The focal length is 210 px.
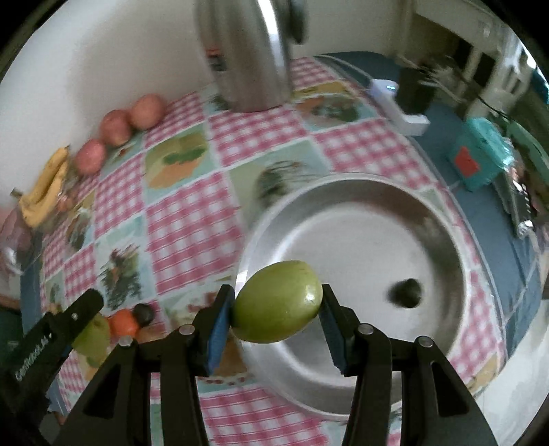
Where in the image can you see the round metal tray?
(446, 326)

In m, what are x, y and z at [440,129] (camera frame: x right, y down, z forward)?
(0.287, -0.184, 0.242)

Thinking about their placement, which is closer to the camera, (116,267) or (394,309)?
(394,309)

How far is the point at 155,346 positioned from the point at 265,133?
0.274 m

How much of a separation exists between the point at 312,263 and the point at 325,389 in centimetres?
12.7

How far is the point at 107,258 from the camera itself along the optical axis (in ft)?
0.787

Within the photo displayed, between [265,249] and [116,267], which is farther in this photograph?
[116,267]

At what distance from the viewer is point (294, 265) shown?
0.102 meters

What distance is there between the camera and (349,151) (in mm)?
240

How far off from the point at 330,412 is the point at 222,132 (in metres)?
0.360

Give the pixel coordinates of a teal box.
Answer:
(480,161)

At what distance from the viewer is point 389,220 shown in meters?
0.202

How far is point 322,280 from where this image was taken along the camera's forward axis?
0.198 metres

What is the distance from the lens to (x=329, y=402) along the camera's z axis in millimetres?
139

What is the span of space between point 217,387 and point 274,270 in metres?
0.170

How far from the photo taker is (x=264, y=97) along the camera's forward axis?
0.264 m

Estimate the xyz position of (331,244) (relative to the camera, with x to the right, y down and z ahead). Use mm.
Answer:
(58, 8, 207)

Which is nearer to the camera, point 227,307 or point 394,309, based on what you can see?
point 227,307

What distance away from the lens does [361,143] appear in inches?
9.53
